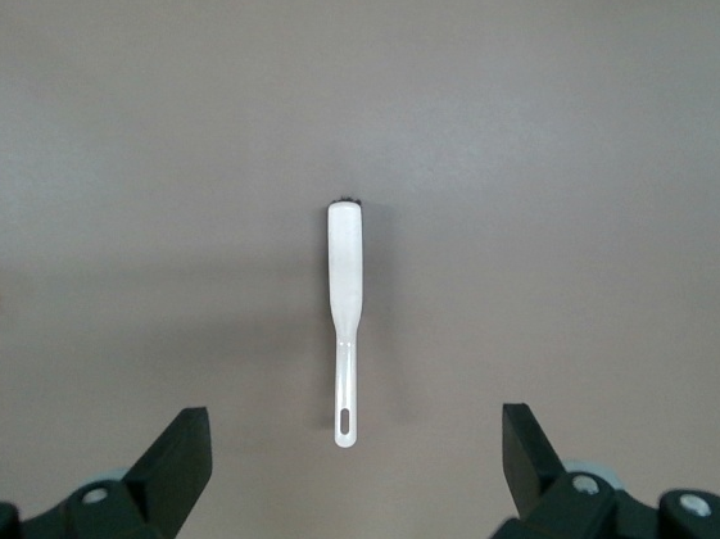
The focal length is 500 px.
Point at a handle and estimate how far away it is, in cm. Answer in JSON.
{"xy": [344, 352], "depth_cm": 57.6}
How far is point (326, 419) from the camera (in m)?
0.637
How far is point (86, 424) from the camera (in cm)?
62.7
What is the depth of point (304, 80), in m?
0.598
